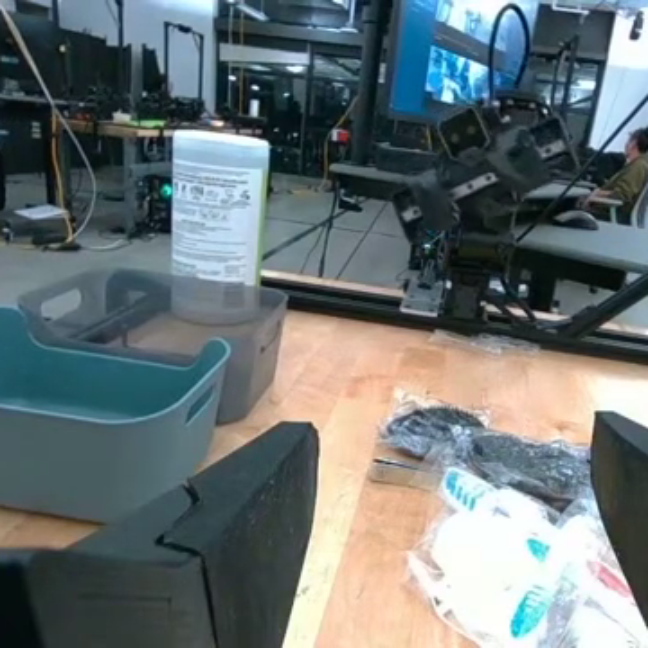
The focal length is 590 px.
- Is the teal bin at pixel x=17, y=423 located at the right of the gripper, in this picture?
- Nope
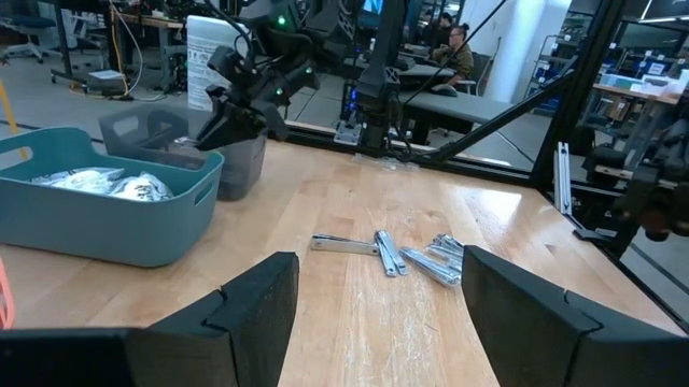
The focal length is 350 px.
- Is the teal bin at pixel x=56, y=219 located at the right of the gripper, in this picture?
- Nope
